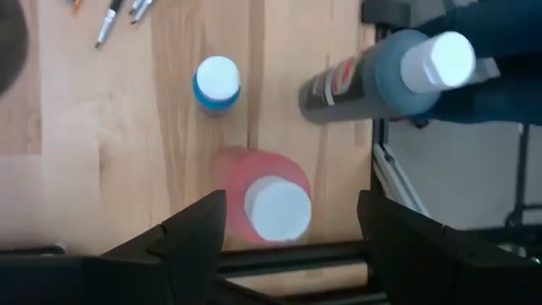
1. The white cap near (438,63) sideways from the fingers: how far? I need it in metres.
Right: 0.072 metres.
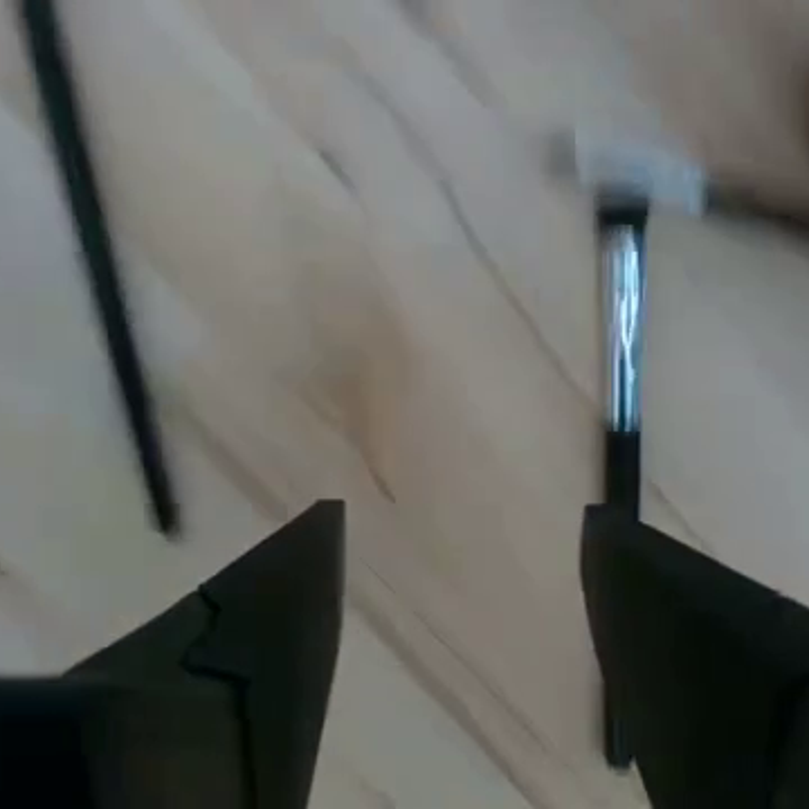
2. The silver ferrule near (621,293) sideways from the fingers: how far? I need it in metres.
Right: 0.041 metres.
